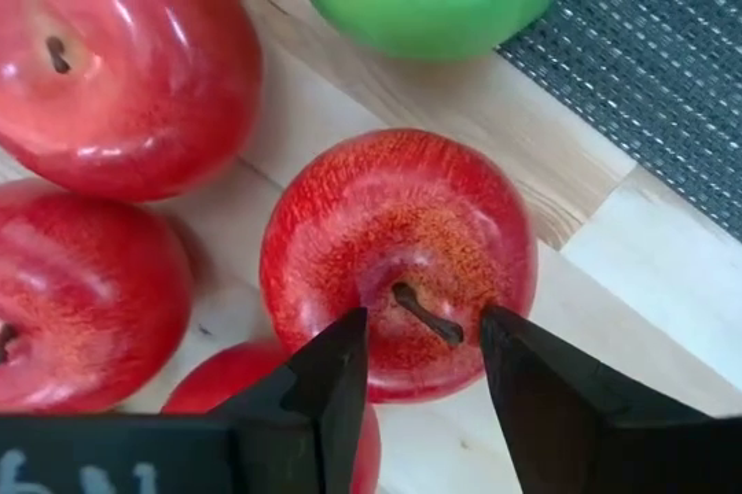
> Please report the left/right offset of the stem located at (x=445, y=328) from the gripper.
0.4 cm right
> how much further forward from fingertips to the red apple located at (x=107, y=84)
~2.1 cm
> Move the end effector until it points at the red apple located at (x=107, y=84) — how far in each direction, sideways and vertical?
8.0 cm left; 5.6 cm up
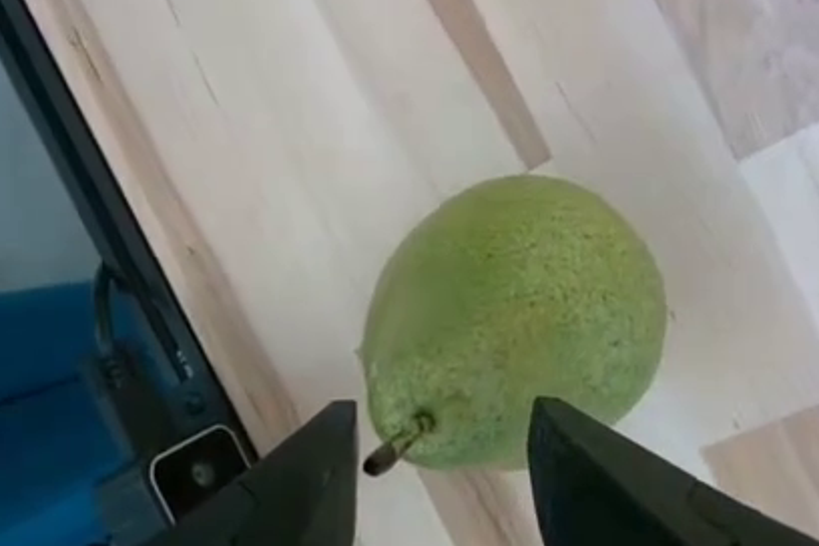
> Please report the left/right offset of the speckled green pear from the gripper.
1.7 cm right
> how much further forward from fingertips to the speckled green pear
~3.3 cm
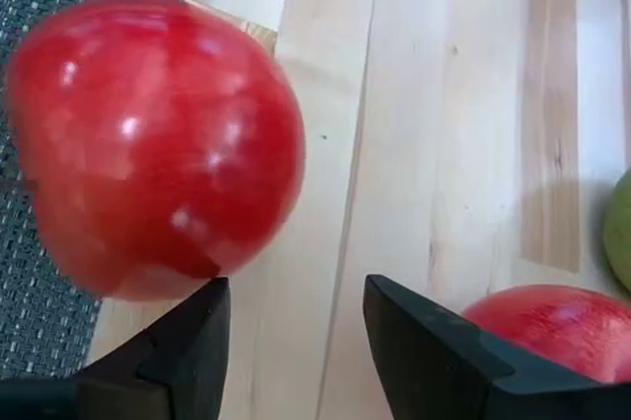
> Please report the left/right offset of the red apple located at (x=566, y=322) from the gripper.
8.2 cm right
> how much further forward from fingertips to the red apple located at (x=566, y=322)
~1.2 cm
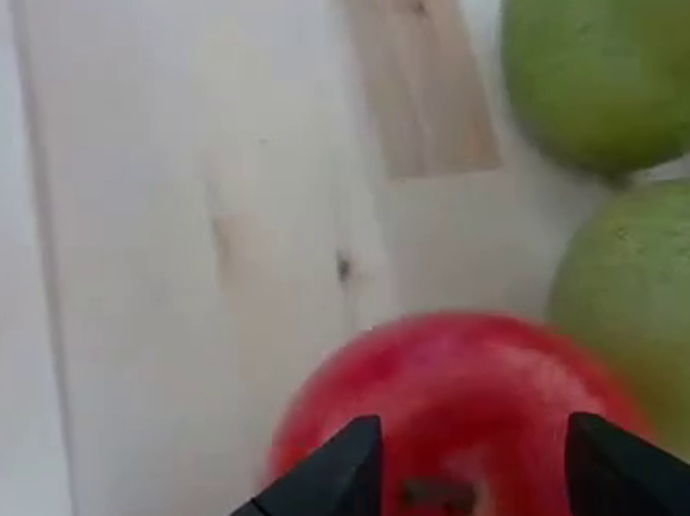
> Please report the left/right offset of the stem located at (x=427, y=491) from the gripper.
0.7 cm left
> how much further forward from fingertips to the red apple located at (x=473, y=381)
~1.3 cm
